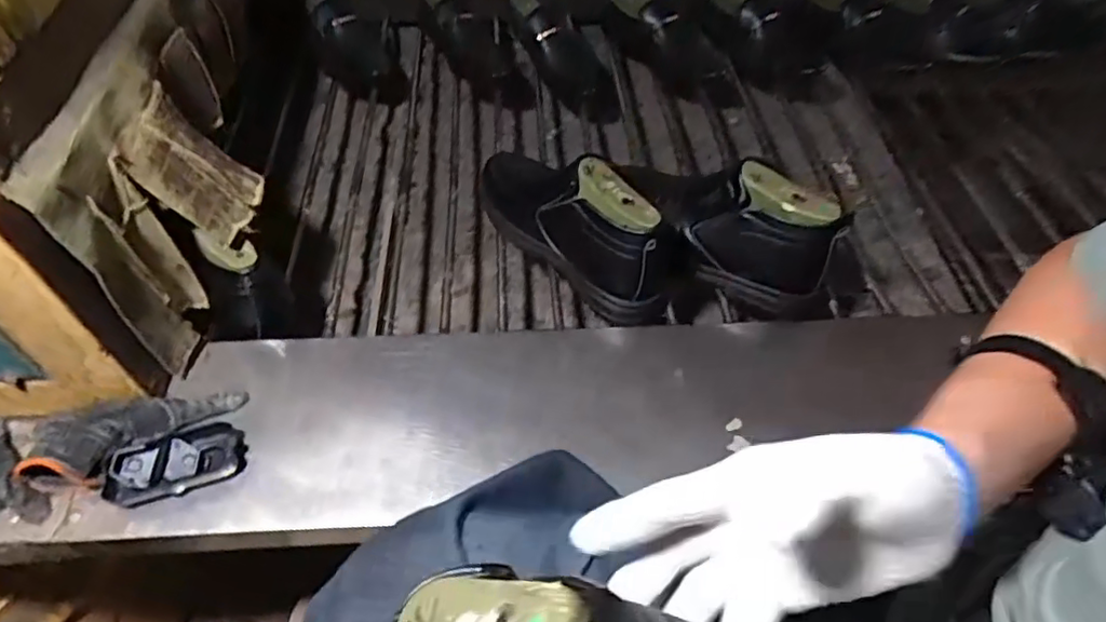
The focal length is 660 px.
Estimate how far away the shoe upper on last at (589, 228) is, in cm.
78.8
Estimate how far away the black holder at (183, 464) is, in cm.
61.4
